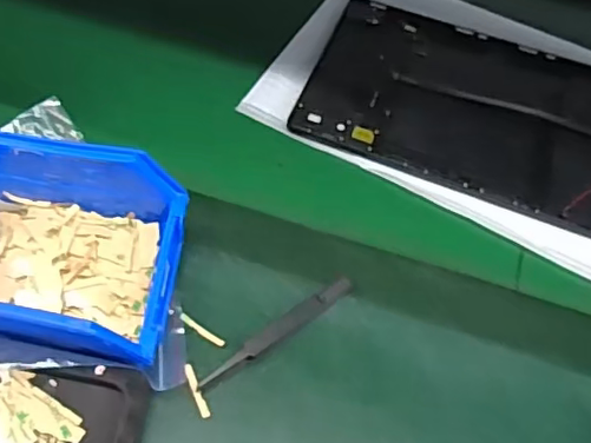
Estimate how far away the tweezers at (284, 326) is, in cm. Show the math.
Opposite edges: (197, 386), (350, 280)
Actual size across the view ~ 10.8 cm
Apparent size = sqrt((350 - 197)**2 + (386 - 280)**2) = 186 px
Focal length ~ 660 px
Distance from the camera = focal length * actual size / apparent size = 660 * 10.8 / 186 = 38.3 cm
